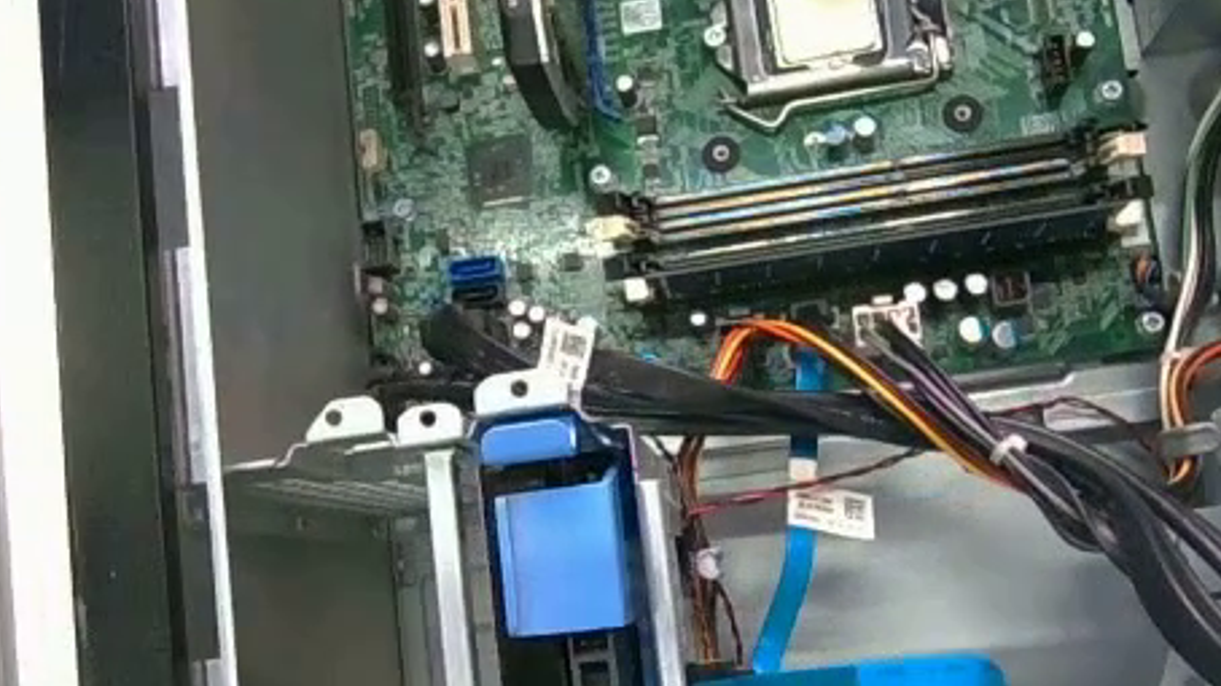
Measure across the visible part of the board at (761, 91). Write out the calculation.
Physical span: about 25.0 cm
Opposite edges: (353, 91), (1133, 91)
Span in pixels = 1133 - 353 = 780 px
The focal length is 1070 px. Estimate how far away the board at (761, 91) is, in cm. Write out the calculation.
Distance = focal length * physical span / span in pixels = 1070 * 25.0 / 780 = 34.3 cm
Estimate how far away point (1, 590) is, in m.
0.387
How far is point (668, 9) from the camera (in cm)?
34.8
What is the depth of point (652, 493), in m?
0.205
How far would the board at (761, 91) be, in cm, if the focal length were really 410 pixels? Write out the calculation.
Distance = focal length * physical span / span in pixels = 410 * 25.0 / 780 = 13.1 cm
